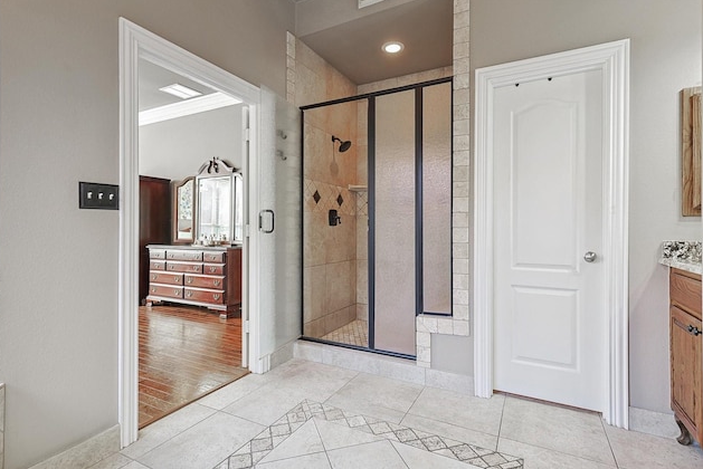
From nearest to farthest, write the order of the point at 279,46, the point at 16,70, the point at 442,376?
the point at 16,70, the point at 442,376, the point at 279,46

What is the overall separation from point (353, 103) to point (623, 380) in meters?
3.41

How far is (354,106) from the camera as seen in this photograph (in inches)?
164

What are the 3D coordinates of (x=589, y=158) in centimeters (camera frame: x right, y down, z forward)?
(138, -44, 217)

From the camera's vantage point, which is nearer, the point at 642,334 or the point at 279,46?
the point at 642,334

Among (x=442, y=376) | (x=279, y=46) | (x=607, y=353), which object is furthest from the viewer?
(x=279, y=46)

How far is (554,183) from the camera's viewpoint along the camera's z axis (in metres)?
2.25

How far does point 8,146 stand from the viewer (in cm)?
142

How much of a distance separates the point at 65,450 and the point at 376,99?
280cm

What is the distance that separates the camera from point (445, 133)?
8.91 ft

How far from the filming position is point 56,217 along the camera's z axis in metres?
1.58

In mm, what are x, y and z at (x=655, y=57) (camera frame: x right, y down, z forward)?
(1611, -939, 1980)

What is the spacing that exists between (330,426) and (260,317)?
102 centimetres

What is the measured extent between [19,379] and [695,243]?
313 cm

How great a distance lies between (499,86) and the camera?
7.78 feet

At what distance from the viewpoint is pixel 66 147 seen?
1604 mm

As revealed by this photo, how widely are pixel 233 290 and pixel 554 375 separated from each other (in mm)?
3593

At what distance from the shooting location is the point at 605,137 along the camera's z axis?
2.08m

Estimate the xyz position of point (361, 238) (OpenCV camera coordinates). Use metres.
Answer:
(0.11, 0.04, 4.20)

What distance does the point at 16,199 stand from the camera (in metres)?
1.45

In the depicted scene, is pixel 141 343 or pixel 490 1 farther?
pixel 141 343

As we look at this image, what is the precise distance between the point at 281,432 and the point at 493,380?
1377 mm

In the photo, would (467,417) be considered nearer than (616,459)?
No
